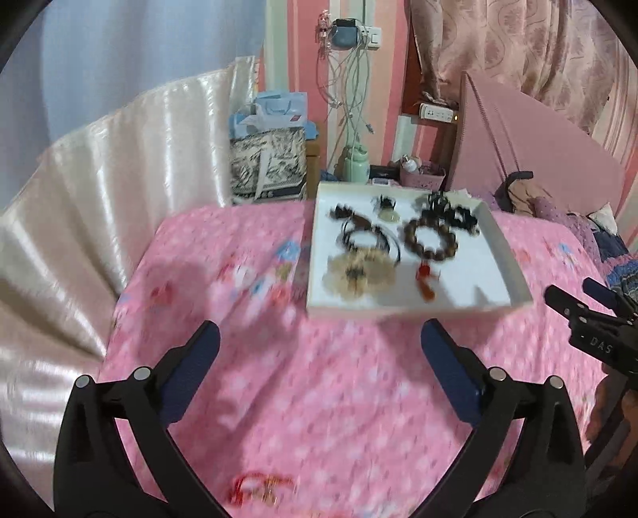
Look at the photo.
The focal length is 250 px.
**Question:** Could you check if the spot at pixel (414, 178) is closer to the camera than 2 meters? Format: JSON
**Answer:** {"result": true}

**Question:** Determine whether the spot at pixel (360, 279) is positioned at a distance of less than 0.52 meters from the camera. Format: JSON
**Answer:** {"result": true}

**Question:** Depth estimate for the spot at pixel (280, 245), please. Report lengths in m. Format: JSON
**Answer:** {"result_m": 0.349}

